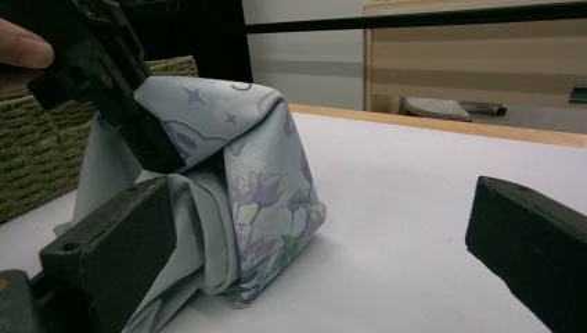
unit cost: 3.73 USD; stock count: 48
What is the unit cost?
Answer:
The unit cost is 3.73 USD.
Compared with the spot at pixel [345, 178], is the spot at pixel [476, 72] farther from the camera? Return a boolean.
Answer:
True
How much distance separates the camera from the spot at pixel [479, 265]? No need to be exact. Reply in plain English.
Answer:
Measured from the camera, the spot at pixel [479, 265] is 22 centimetres away.
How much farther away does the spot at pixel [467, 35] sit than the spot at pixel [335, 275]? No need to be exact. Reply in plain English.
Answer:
From the viewpoint, the spot at pixel [467, 35] is farther than the spot at pixel [335, 275] by approximately 106 centimetres.
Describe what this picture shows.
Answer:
A black gripper is holding up a folded pale blue floral cloth on a white tabletop, with a green woven basket behind it and a hand at the left edge.
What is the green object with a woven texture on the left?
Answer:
A woven basket
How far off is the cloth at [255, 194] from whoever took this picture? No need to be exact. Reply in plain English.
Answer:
In this image, the depth of the cloth at [255, 194] is roughly 20 centimetres.
